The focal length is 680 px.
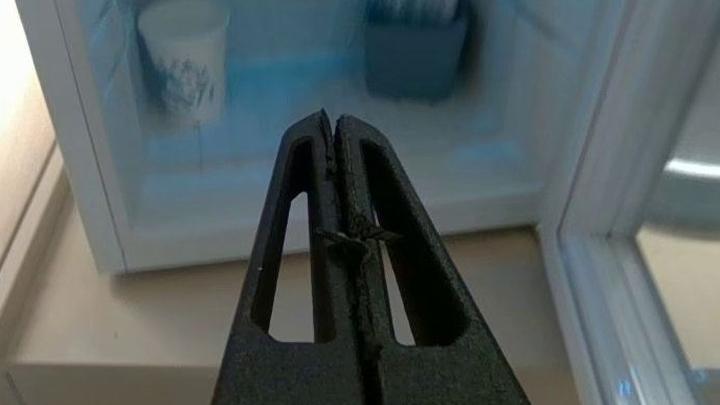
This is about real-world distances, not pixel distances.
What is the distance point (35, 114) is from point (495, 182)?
0.460m

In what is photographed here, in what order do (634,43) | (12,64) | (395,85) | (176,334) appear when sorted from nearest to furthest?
(634,43) → (176,334) → (395,85) → (12,64)

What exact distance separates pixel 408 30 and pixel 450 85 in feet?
0.207

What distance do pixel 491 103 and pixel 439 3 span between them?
0.093m

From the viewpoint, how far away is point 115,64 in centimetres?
44.2

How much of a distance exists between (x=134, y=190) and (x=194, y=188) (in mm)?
47

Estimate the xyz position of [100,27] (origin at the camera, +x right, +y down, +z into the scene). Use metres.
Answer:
(-0.163, -0.110, 0.410)

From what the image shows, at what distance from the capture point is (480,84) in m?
0.595

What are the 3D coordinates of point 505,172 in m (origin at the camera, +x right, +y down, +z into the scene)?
(0.112, -0.024, 0.554)

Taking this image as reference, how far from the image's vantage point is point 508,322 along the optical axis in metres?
0.514

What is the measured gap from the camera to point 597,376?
42.9cm

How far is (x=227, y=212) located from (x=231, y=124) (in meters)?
0.108

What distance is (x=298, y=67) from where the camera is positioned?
645mm

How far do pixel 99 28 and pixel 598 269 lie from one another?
353 mm

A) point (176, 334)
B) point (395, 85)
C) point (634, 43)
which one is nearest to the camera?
point (634, 43)

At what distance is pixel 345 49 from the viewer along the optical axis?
25.71 inches

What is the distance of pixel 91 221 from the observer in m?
0.463

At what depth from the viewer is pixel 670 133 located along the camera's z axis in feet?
1.373

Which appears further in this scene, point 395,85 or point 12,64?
point 12,64

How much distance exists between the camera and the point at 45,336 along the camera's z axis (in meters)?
0.478

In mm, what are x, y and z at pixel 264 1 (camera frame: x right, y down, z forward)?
(-89, -184, 612)

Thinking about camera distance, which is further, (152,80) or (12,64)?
(12,64)

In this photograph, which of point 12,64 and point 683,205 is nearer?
point 683,205
